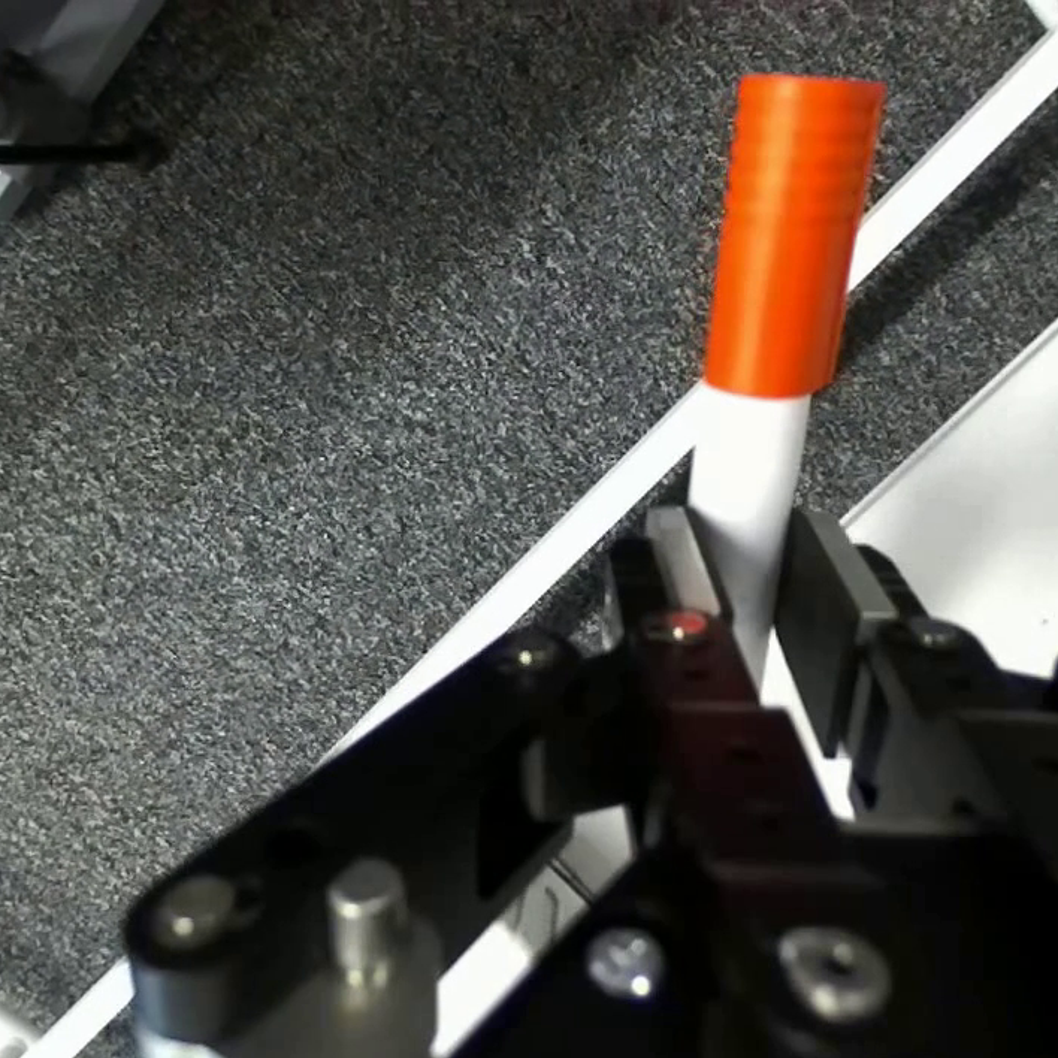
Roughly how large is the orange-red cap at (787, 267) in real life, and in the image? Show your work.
True size ≈ 4.5 cm
Edge pixels: (770, 396), (813, 78)
Apparent size = √((813 − 770)² + (396 − 78)²) = 321 px
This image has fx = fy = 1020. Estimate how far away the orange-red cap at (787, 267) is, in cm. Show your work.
Depth = focal length × true size ÷ apparent size = 1020 × 4.5 ÷ 321 = 14.3 cm
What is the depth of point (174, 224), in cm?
86.9
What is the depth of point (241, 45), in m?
0.830
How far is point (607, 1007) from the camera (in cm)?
7.8
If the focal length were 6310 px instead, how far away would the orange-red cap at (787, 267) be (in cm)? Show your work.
Depth = focal length × true size ÷ apparent size = 6310 × 4.5 ÷ 321 = 88.5 cm
